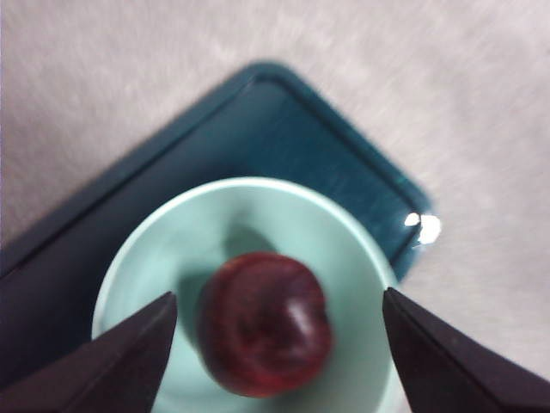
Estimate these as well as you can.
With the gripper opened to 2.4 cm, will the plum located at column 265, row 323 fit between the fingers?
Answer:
no
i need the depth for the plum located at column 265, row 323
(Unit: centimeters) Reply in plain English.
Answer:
Roughly 15.7 cm from the viewpoint.
